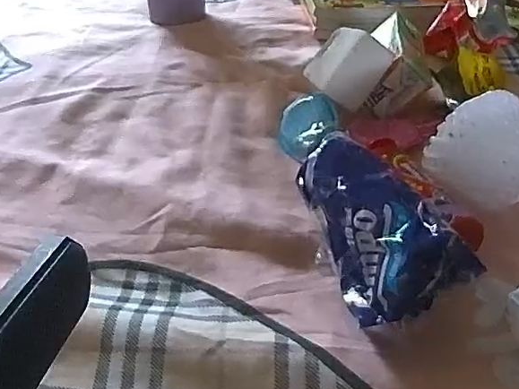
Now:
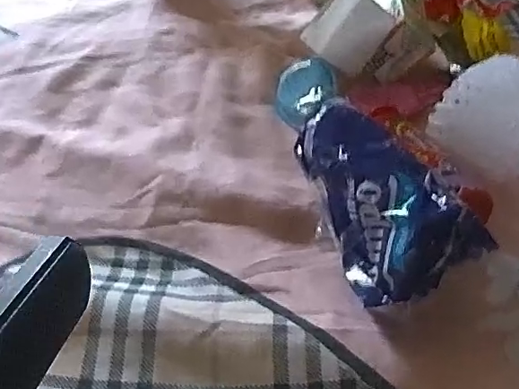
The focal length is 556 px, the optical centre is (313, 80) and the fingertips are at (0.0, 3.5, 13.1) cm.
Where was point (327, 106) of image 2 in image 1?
[328, 139]
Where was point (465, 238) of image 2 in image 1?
[455, 263]
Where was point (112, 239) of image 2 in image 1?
[123, 263]
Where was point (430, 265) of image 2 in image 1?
[421, 288]
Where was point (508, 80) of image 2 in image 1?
[501, 114]
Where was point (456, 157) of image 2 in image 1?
[450, 188]
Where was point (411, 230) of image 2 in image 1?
[404, 256]
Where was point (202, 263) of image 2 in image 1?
[208, 286]
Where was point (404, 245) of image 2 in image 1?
[397, 269]
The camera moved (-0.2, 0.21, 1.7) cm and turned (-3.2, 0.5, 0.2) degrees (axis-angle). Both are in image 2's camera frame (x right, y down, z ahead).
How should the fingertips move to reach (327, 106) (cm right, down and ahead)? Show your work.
In image 1: (328, 139)
Lens distortion: small
Corrected for the turn = (328, 139) rotated by (3.2, -0.5, -0.2) degrees = (323, 108)
Disparity in x = 323 - 327 = -4 px, too small to triangulate
Estimated depth ≈ 26.7 cm
Right of the camera = (x - centre x) × depth / focal length = (327 - 313) × 26.7 / 556 = 0.7 cm
Down from the camera = (y - centre y) × depth / focal length = (106 - 80) × 26.7 / 556 = 1.2 cm
Offset = (right, down, depth) - fingertips = (0.7, 1.2, 26.7) - (0.0, 3.5, 13.1) = (0.7, -2.3, 13.6) cm
If I closed now, would that point be between the fingertips? no
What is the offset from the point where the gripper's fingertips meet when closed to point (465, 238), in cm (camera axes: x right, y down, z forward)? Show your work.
In image 1: (455, 263)
Lens distortion: large, but it has little effect on this depth
Corrected for the turn = (455, 263) rotated by (3.2, -0.5, -0.2) degrees = (448, 228)
Disparity in x = 448 - 465 = -17 px
Pixels from centre = 448 - 313 = 135 px
Depth = (focal length × move right - pixels from centre × move ahead) / disparity = (556 × (-0.2) - 135 × 1.7) / (-17) = (-111.2 - 229.5) / (-17) = -340.7 / (-17) = 20.0 cm
Right of the camera ≈ 5.8 cm
Down from the camera ≈ 6.1 cm
Offset = (right, down, depth) - fingertips = (5.8, 6.1, 20.0) - (0.0, 3.5, 13.1) = (5.8, 2.6, 6.9) cm
If I closed now, would that point be between the fingertips? no
